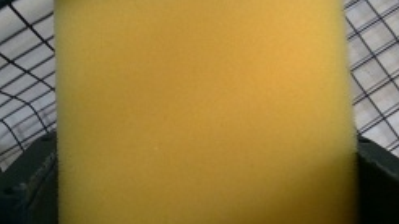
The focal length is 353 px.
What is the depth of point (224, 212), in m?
0.076
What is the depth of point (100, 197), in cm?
7.6
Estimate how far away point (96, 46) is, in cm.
7.7
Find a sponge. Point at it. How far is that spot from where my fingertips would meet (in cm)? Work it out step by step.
Where the fingertips would meet: pixel (199, 150), depth: about 11.4 cm
Sponge: pixel (201, 143), depth: about 7.7 cm
Ahead = object depth - fingertip depth = 7.7 - 11.4 = -3.7 cm
Right of the fingertips: about -0.2 cm
Down from the fingertips: about -0.4 cm
Straight-line distance = sqrt(ahead^2 + right^2 + down^2) = sqrt((-3.7)^2 + (-0.2)^2 + (-0.4)^2) = 3.7 cm
